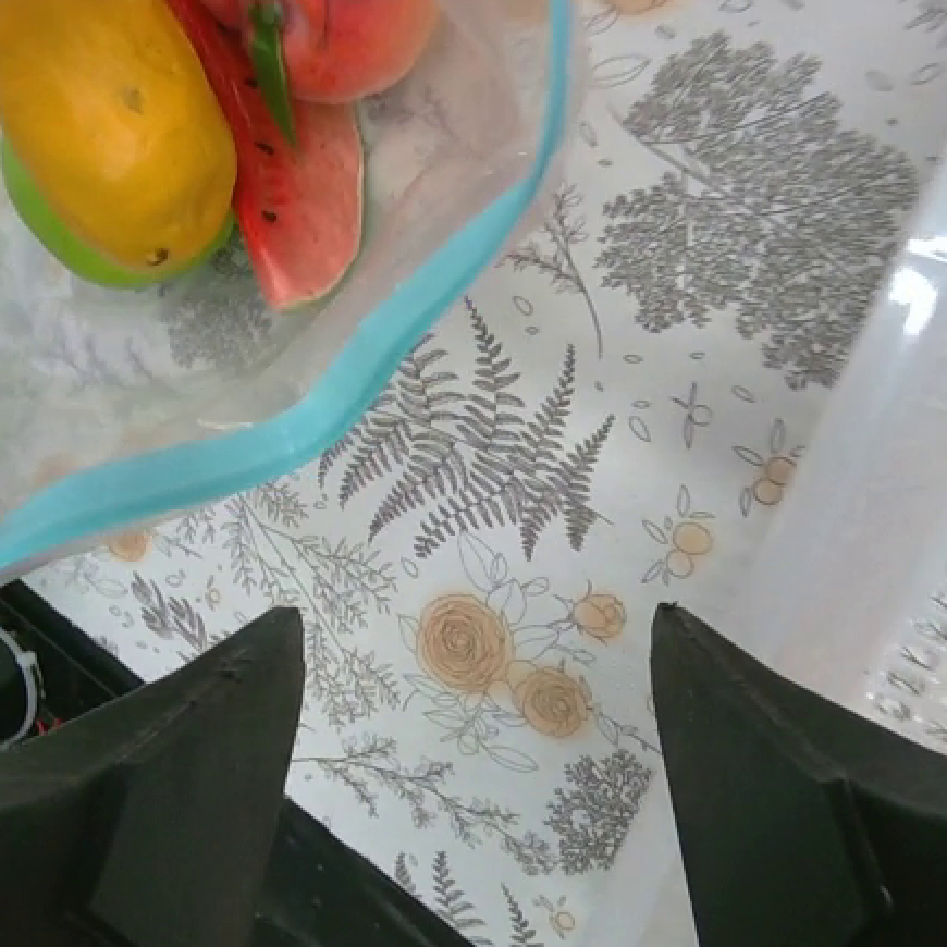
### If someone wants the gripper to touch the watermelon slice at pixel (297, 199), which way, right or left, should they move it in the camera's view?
left

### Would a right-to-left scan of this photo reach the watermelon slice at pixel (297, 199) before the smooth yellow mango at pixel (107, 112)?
yes

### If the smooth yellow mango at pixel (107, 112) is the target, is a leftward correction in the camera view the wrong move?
no

